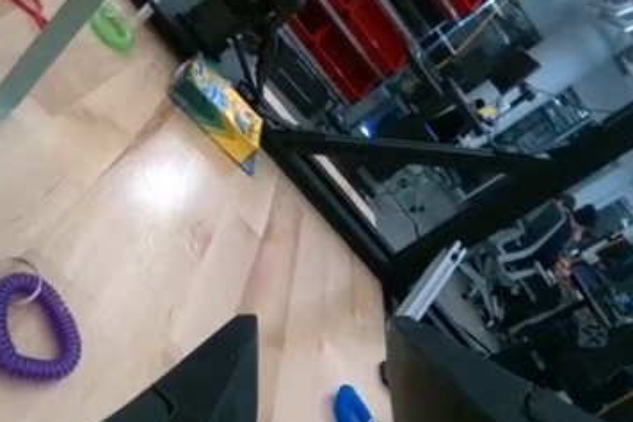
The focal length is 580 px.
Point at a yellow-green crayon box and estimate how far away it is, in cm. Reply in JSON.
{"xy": [203, 91], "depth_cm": 53.6}
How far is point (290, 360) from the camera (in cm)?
43.8
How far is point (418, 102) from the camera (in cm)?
387.7
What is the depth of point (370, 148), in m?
0.656
